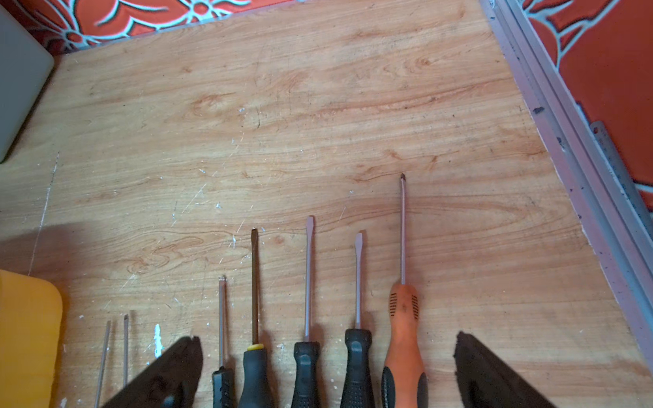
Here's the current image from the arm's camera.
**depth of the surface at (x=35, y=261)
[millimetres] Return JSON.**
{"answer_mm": 292}

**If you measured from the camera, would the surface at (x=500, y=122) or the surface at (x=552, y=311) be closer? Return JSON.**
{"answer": "surface at (x=552, y=311)"}

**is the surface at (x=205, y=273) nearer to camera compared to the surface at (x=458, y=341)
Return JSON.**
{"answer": false}

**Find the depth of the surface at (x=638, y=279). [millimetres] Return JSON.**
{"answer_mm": 218}

